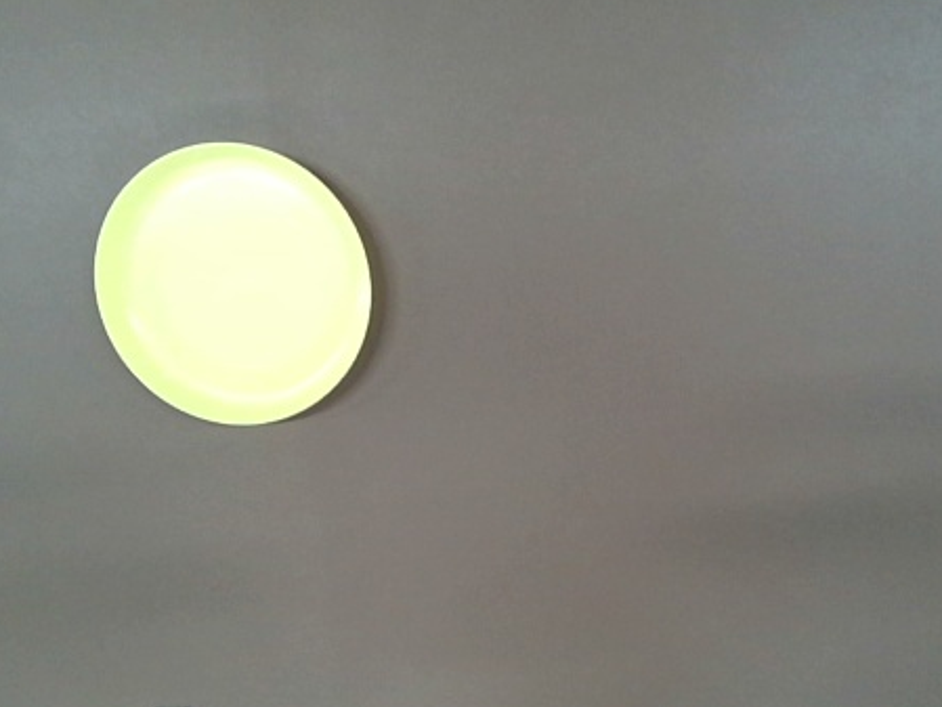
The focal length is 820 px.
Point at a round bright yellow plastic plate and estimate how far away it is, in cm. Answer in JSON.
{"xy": [231, 269], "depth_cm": 54.5}
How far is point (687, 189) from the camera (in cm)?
53.1
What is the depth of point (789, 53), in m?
0.508
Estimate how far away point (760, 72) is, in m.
0.511
